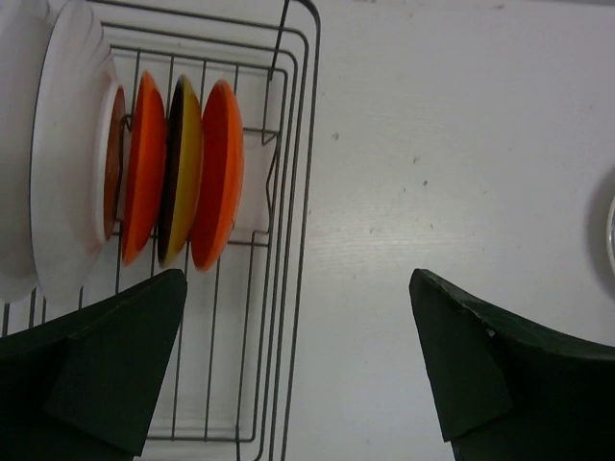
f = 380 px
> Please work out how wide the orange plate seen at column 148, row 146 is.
2.2 cm
